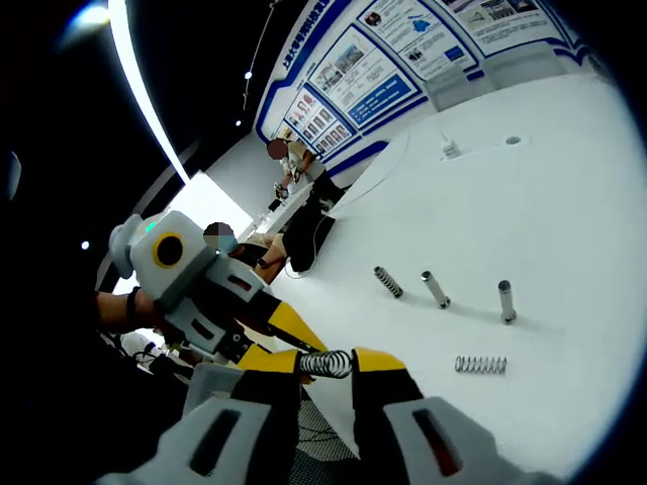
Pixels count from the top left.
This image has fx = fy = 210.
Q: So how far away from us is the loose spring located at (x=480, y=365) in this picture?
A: The depth is 0.14 m.
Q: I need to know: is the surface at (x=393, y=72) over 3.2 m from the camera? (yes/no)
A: No.
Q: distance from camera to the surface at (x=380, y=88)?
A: Its depth is about 1.83 m.
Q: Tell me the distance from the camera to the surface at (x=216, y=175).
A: Maybe 3.98 m.
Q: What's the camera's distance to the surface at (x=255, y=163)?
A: Somewhere near 4.34 m.
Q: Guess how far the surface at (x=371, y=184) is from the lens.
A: Close to 0.73 m.
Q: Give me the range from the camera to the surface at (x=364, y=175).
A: The camera is 0.89 m from the surface at (x=364, y=175).
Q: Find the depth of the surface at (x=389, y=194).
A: Depth: 0.55 m.
